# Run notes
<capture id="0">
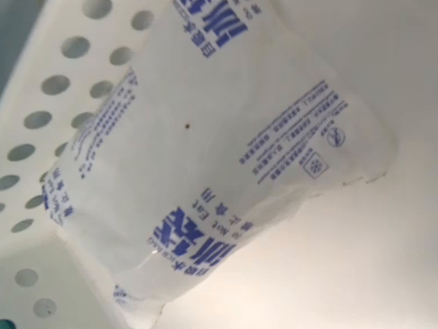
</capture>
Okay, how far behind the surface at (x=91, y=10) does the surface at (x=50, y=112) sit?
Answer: 26 mm
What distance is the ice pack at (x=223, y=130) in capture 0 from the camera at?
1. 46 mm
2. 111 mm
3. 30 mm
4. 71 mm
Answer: 2
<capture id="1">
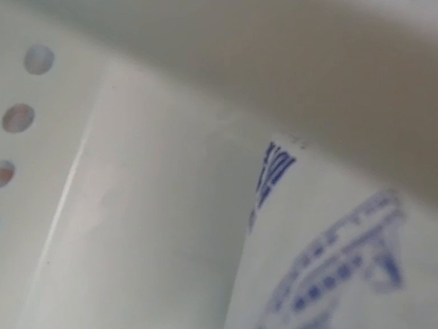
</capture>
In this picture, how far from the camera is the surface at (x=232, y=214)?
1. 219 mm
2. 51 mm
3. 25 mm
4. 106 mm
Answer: 4
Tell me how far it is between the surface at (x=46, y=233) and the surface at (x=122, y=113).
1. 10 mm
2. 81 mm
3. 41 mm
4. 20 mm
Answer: 3
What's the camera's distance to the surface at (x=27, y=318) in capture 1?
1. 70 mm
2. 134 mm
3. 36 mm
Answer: 2
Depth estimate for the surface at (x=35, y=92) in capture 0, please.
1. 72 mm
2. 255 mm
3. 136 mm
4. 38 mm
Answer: 3
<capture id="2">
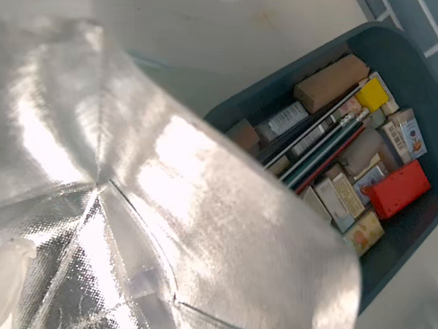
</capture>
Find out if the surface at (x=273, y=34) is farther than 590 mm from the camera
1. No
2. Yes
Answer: 1
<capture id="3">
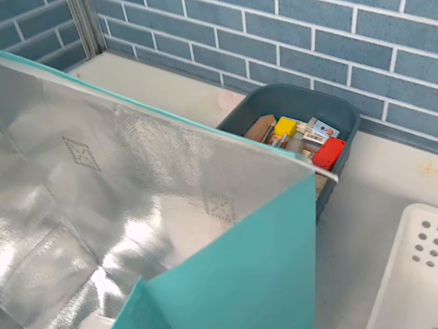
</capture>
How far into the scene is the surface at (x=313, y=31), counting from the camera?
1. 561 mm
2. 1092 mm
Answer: 1
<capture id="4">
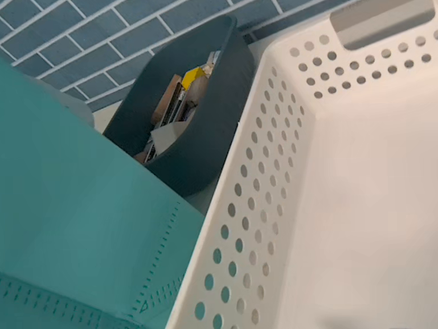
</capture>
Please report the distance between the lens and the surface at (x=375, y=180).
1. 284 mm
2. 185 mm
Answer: 1
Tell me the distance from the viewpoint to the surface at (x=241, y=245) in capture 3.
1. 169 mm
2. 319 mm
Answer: 1
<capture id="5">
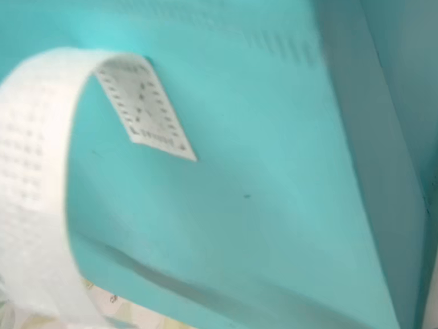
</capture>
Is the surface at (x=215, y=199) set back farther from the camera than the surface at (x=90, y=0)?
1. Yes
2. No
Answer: 1
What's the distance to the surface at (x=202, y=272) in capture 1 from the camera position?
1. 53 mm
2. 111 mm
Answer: 2
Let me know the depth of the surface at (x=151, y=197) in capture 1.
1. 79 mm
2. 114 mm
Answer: 2
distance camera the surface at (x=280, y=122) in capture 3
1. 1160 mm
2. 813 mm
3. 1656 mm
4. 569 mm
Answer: 4
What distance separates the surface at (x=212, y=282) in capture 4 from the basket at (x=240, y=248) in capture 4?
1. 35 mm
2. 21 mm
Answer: 1
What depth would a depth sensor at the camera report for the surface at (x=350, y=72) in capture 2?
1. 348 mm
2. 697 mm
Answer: 1
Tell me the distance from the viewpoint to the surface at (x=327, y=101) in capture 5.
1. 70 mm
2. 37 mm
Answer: 1
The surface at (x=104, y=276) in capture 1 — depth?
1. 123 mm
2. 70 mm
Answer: 1
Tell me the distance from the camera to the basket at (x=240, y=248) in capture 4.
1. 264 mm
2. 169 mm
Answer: 1
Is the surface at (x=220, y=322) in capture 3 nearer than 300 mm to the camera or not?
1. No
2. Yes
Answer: 2
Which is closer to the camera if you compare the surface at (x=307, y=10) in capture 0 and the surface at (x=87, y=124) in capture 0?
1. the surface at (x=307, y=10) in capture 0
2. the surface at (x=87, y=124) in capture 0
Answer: 1
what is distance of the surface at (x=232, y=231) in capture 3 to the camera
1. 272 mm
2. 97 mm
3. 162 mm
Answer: 3
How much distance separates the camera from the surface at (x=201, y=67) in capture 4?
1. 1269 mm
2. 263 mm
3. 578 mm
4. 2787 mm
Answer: 3
